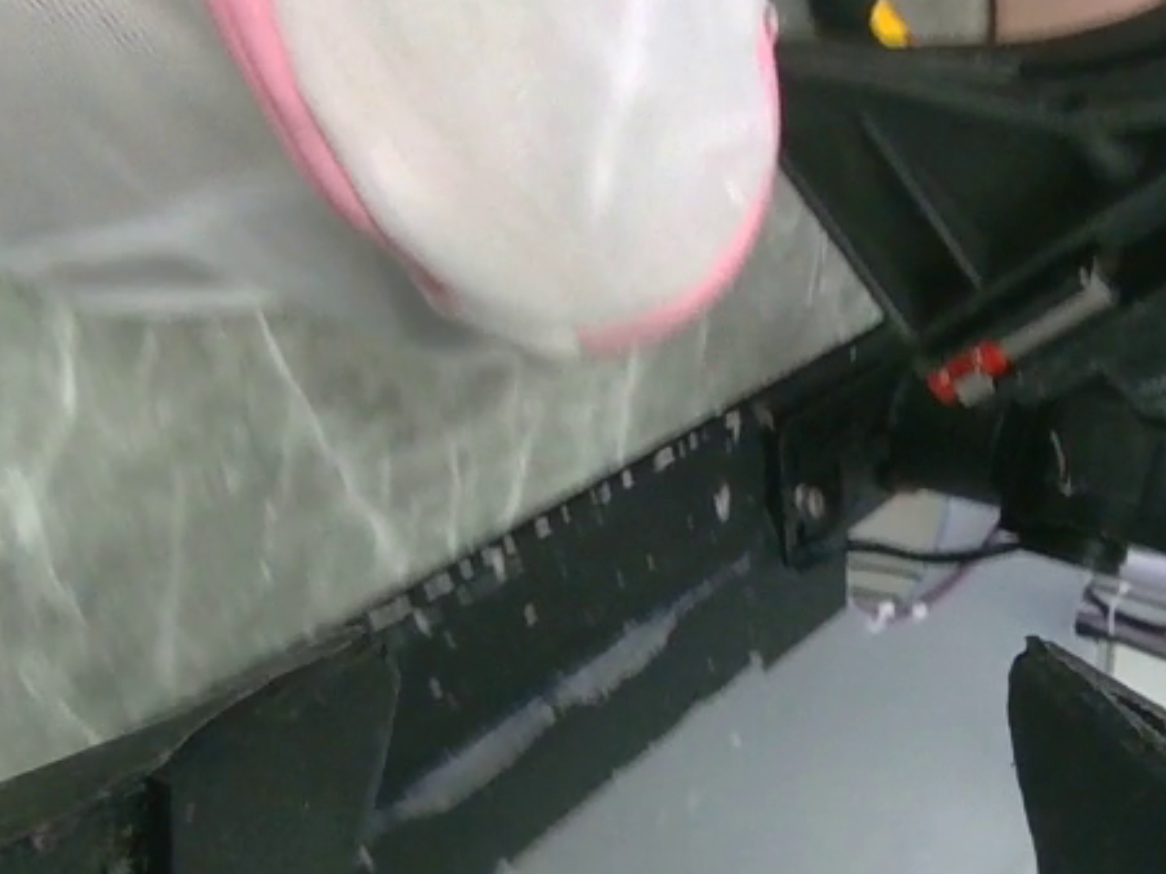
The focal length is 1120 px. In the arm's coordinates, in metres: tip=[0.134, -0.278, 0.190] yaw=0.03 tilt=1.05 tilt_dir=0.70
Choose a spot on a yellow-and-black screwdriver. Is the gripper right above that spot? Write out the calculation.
Yellow-and-black screwdriver: pixel (846, 3)
Spot straight below the gripper: (78, 447)
Error right in the picture ≈ 0.273 m
Error up in the picture ≈ 0.117 m
Picture right, in the arm's axes = (cos(yaw), sin(yaw)) = (cos(0.03), sin(0.03)) = (1.000, 0.030)
Picture up, in the arm's axes = (-sin(yaw), cos(yaw)) = (-0.030, 1.000)
Move = error right * picture right + error up * picture up = 0.273 * (1.000, 0.030) + 0.117 * (-0.030, 1.000) = (0.269, 0.125) m
New position = tip + move = (0.134, -0.278) + (0.269, 0.125) = (0.403, -0.153) m
Distance to move = sqrt(0.269^2 + 0.125^2) = 0.297 m
Lined up (within 0.02 m)? 0.297 >= 0.02, so no
